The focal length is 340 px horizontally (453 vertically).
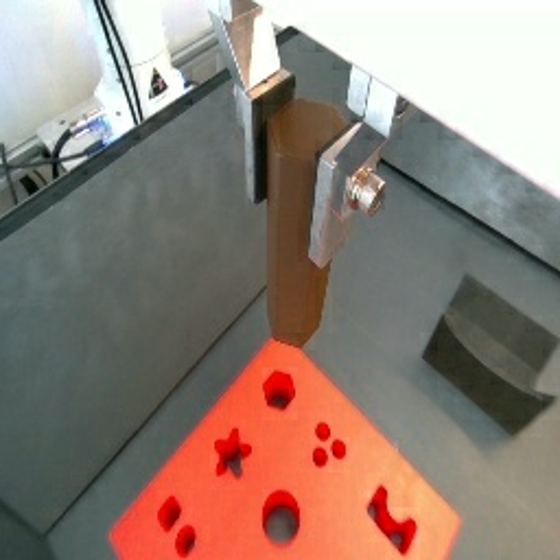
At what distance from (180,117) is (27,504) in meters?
0.36

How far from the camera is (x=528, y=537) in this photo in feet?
1.14

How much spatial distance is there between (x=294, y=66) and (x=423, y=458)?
439mm

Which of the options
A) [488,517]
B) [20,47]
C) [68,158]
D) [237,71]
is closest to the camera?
[237,71]

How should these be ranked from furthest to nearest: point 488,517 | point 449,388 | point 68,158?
point 68,158 > point 449,388 > point 488,517

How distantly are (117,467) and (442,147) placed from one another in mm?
595

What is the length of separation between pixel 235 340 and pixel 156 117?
0.787ft

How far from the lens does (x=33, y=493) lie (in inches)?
13.70

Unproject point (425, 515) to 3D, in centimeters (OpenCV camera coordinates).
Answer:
(14.0, 16.1, 31.2)

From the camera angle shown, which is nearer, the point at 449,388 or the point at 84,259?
the point at 84,259

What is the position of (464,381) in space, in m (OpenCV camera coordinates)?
(0.229, 0.089, 0.407)

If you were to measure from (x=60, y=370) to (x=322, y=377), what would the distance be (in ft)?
0.92

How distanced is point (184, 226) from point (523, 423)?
426mm

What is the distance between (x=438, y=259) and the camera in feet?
1.71

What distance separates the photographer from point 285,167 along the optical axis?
12.7 cm

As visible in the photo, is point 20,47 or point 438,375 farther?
point 20,47

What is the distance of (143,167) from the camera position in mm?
405

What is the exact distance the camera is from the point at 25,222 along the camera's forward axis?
349 millimetres

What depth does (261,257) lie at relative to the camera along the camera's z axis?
0.49 metres

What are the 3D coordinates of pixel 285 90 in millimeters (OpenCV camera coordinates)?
(5, -56, 134)

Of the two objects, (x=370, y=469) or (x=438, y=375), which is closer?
(x=370, y=469)

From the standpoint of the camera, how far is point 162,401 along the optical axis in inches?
16.49

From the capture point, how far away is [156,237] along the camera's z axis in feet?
1.35
